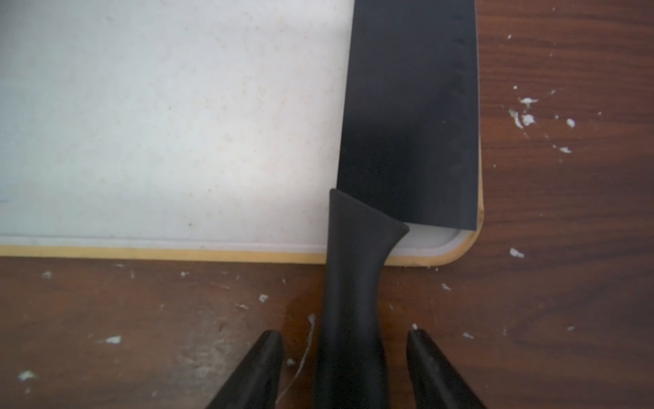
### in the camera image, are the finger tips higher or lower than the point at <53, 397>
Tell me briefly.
The finger tips are higher in the camera image.

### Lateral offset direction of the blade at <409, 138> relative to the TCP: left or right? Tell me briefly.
Right, no doubt.

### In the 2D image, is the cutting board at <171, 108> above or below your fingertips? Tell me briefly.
In the 2D image, the cutting board at <171, 108> is above the fingertips.

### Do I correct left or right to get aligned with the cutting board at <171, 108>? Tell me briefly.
Looks like left.

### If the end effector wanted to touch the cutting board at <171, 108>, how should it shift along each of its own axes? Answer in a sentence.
It's 8.2cm to the left, 7.7cm up and 5.9cm forward in the gripper's frame.

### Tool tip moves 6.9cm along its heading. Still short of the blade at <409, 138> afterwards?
no

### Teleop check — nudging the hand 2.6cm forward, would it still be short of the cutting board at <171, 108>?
yes

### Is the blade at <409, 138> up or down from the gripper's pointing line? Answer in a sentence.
For pointing at the blade at <409, 138>, the required vertical shift in the end effector's frame is up.

